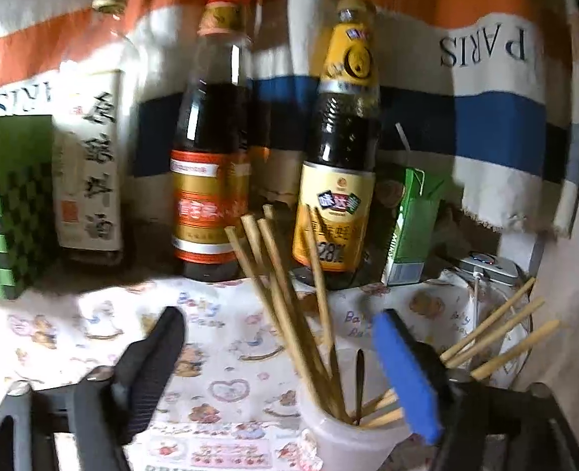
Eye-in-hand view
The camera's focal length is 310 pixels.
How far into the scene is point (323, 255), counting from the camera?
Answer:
About 24.9 centimetres
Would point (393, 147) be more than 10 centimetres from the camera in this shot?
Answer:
Yes
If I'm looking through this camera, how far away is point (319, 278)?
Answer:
About 22.6 centimetres
